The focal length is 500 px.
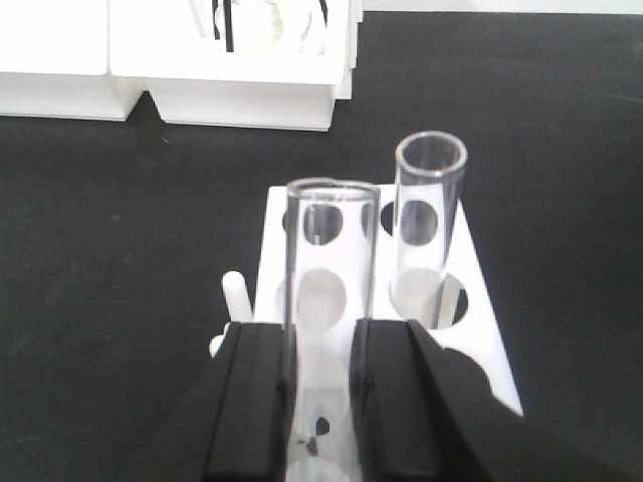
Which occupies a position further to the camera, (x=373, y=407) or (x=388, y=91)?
(x=388, y=91)

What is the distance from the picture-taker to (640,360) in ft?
0.782

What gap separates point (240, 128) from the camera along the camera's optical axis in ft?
1.240

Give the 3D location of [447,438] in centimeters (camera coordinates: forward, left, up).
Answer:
(7.5, -1.9, -3.2)

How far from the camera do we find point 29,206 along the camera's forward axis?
326 mm

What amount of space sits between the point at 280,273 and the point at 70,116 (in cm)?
30.4

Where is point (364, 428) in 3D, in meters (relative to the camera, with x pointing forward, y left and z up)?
(0.089, -0.008, -0.036)

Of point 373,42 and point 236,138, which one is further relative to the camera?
point 373,42

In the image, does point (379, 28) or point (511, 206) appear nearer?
point (511, 206)

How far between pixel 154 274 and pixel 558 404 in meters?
0.215

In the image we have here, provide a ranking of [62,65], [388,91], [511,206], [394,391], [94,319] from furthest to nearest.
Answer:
1. [388,91]
2. [62,65]
3. [511,206]
4. [94,319]
5. [394,391]

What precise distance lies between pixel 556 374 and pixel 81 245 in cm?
26.7

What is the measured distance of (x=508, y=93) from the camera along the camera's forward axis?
400 mm

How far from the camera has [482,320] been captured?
151 millimetres

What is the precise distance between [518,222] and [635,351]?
94 mm

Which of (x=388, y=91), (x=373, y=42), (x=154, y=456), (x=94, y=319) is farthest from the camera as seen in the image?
(x=373, y=42)

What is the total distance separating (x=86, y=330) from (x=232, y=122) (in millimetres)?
184

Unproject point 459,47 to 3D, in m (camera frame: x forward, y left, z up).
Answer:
(0.454, -0.126, 0.161)

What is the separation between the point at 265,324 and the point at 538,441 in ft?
0.187

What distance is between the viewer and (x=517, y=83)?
0.410 meters

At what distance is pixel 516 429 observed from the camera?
0.072 m

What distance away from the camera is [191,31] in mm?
432

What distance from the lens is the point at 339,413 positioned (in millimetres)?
110
